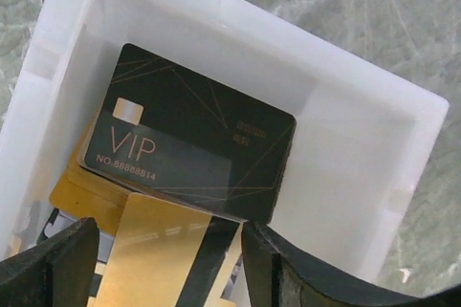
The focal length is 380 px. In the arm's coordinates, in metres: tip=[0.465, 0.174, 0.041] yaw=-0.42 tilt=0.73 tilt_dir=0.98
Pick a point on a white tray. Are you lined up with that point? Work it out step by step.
White tray: at (368, 125)
Where the gripper would land if lowered vertically: (172, 216)
Offset right in the picture ≈ 0.063 m
Offset up in the picture ≈ 0.039 m
Picture right, in the arm's axes = (cos(yaw), sin(yaw)) = (cos(-0.42), sin(-0.42)) = (0.913, -0.408)
Picture up, in the arm's axes = (-sin(yaw), cos(yaw)) = (0.408, 0.913)
Move = offset right × picture right + offset up × picture up = 0.063 × (0.913, -0.408) + 0.039 × (0.408, 0.913) = (0.073, 0.010) m
Goal = tip + move = (0.465, 0.174) + (0.073, 0.010) = (0.538, 0.184) m
Length of the move = √(0.073² + 0.010²) = 0.074 m
Lined up (within 0.02 m)? 0.074 ≥ 0.02, so no
